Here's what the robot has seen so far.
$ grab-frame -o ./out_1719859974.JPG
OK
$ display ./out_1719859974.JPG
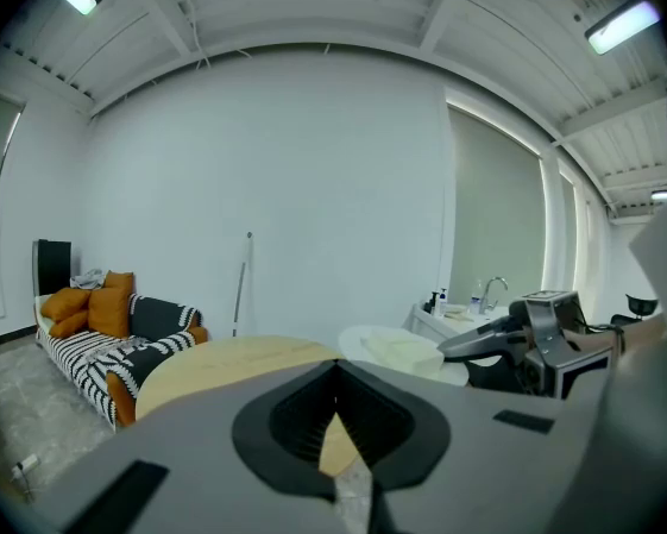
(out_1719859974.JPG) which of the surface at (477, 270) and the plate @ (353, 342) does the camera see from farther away the surface at (477, 270)
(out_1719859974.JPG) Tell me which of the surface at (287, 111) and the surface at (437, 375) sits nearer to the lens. the surface at (437, 375)
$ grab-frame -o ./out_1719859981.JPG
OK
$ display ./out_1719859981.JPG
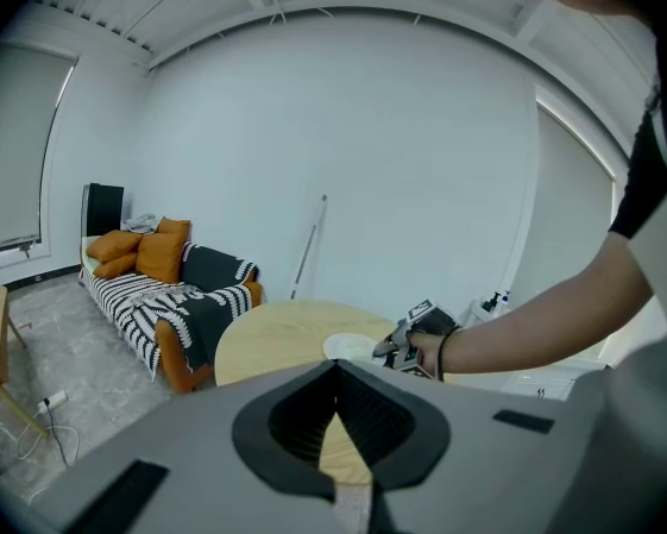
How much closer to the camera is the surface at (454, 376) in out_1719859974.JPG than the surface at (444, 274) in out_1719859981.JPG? 74.1 centimeters
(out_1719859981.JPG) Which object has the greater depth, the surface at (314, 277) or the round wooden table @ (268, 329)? the surface at (314, 277)
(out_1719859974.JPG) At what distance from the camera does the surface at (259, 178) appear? 94.2 centimeters
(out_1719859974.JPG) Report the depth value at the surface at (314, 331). 98.8 centimeters
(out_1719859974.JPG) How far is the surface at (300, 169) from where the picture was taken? 94.5 centimeters
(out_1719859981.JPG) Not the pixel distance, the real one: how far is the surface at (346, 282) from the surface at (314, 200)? 49.0 centimeters
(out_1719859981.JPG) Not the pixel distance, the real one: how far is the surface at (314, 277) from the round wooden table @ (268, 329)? 62.5 centimeters
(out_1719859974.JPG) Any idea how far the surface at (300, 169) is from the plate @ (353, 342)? 100.9 centimeters
